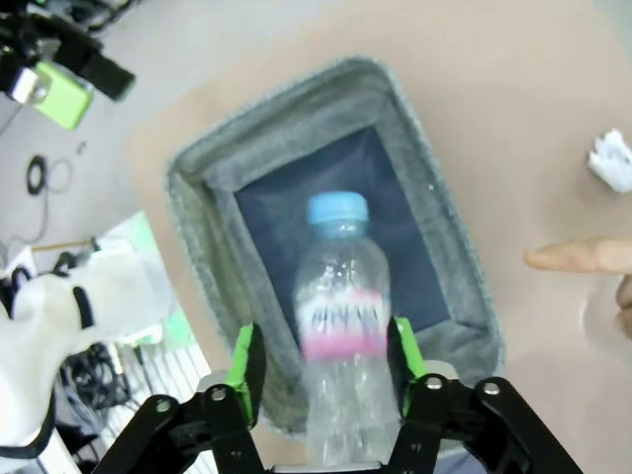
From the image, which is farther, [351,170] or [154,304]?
[154,304]

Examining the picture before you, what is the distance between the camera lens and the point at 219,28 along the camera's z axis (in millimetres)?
1356

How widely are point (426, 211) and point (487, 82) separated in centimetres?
14.9

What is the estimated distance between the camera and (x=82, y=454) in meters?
0.64

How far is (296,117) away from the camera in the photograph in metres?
0.34

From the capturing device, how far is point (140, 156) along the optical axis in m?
0.42

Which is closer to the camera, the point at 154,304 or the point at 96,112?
the point at 154,304

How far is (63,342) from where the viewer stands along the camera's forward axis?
1.220 ft

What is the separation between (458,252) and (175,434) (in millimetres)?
296

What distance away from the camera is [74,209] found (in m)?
1.59

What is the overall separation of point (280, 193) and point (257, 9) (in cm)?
131.0

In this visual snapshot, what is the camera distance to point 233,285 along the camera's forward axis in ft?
1.24

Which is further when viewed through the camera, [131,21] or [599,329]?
[131,21]

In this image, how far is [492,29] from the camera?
12.32 inches

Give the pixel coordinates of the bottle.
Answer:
[342,300]

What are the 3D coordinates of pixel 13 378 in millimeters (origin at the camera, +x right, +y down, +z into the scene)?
(-313, 144, 267)

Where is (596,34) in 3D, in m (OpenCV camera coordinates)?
(0.313, -0.230, 0.279)

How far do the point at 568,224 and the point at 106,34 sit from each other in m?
2.15
